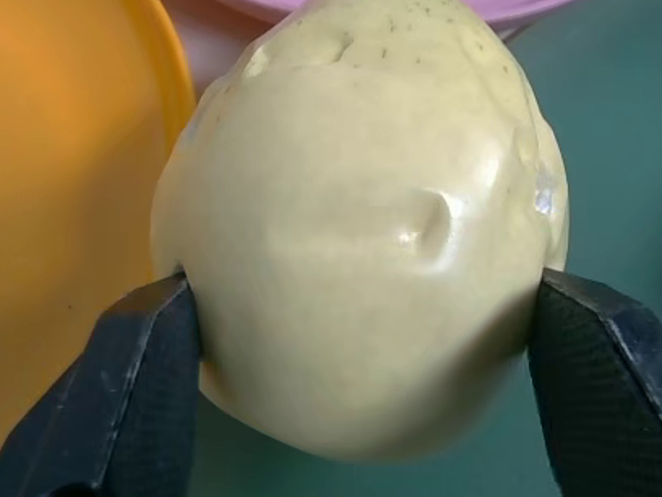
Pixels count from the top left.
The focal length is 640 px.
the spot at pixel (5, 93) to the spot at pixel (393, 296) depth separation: 9 centimeters
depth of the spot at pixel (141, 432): 7 centimeters
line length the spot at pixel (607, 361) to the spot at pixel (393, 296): 3 centimeters
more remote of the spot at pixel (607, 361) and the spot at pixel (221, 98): the spot at pixel (221, 98)
